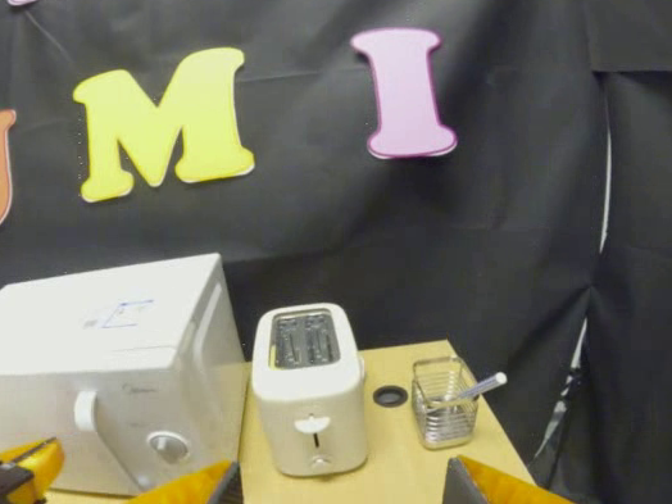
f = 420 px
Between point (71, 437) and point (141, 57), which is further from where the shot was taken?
Point (141, 57)
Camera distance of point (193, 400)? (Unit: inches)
~14.0 inches
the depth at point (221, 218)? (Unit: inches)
~30.1 inches
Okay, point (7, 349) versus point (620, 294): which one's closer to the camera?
Point (7, 349)
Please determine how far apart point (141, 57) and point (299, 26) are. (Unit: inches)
~12.6 inches
